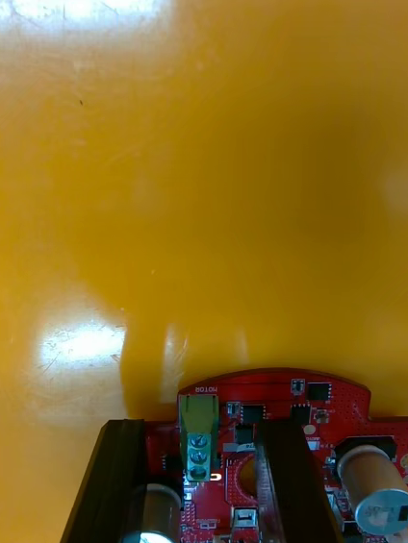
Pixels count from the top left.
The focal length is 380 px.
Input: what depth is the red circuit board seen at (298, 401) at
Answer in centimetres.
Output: 10.7 cm
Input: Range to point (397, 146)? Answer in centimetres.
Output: 7.7 cm
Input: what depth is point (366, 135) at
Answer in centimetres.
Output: 7.6 cm
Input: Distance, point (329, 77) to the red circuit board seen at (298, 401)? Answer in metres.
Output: 0.082 m
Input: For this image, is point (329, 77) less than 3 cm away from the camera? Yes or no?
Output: no
